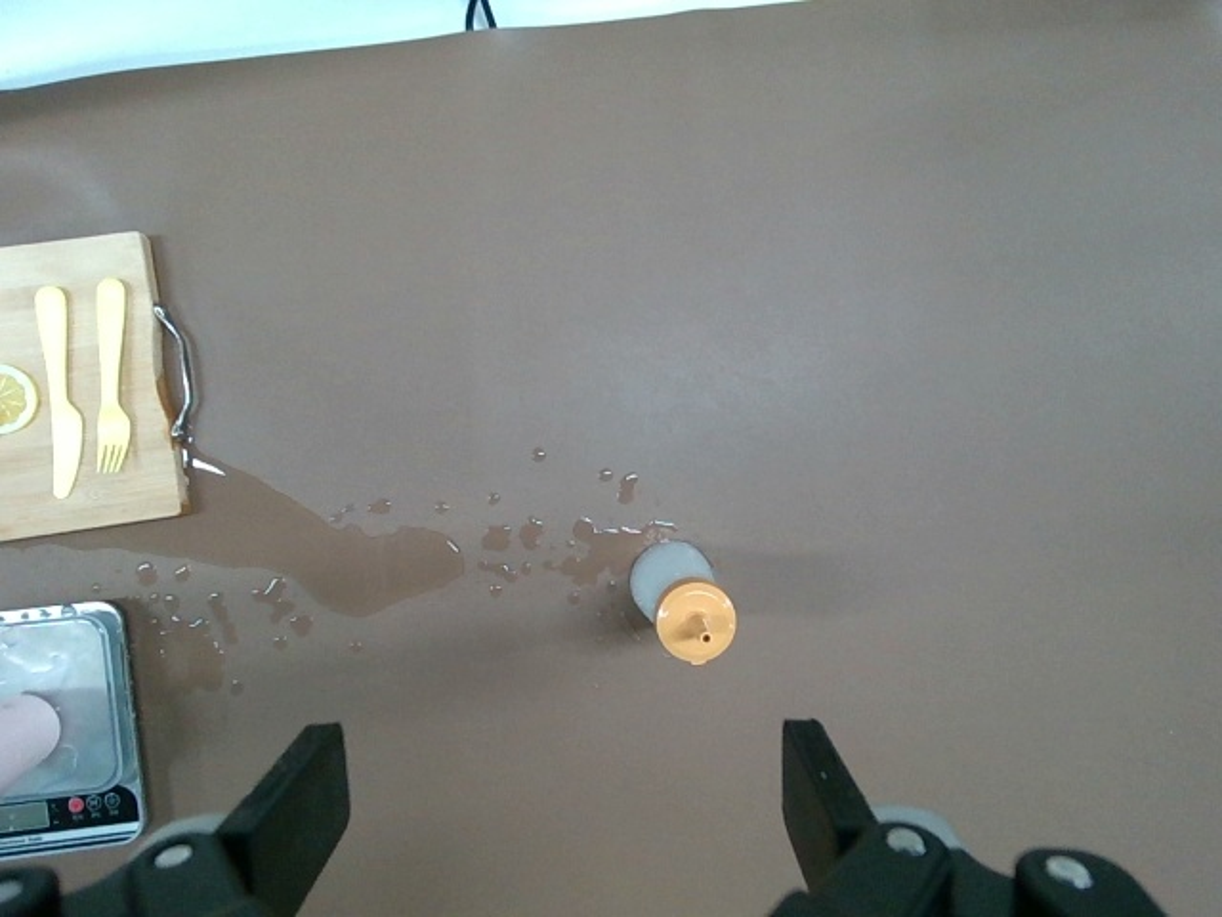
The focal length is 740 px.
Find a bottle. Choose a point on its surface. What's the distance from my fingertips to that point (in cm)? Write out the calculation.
Where the fingertips would meet: at (566, 730), depth ≈ 16.4 cm
Bottle: at (673, 581), depth ≈ 53.9 cm
Forward = object depth − fingertip depth = 53.9 − 16.4 = 37.5 cm
Right of the fingertips ≈ 5.3 cm
Down from the fingertips ≈ 2.8 cm
Total distance = √(forward² + right² + down²) = √(37.5² + 5.3² + 2.8²) = 38.0 cm
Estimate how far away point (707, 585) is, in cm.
49.5
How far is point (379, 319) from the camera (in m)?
0.633
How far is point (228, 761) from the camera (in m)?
0.635
